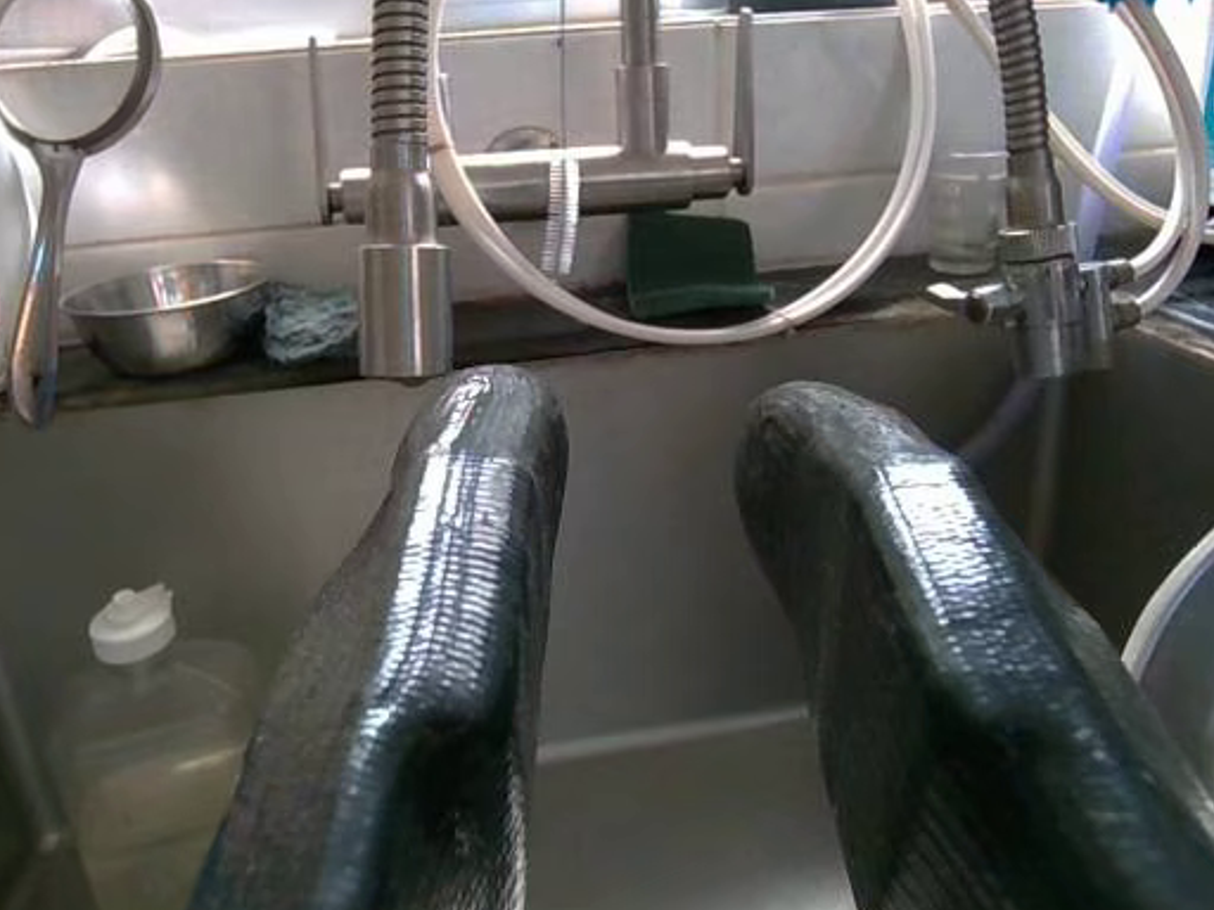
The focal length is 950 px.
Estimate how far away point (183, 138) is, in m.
0.422
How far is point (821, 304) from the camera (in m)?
0.421
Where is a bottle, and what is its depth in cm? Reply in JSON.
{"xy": [152, 726], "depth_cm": 36.7}
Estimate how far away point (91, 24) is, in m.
0.396
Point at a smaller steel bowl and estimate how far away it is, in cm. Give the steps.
Position in the image: (164, 321)
Endpoints: (84, 339), (262, 299)
Size in the image = sqrt((262 - 84)^2 + (339 - 299)^2) = 182 px
Actual size ≈ 7.3 cm
Distance = focal length * actual size / size in the image = 950 * 7.3 / 182 = 38.1 cm
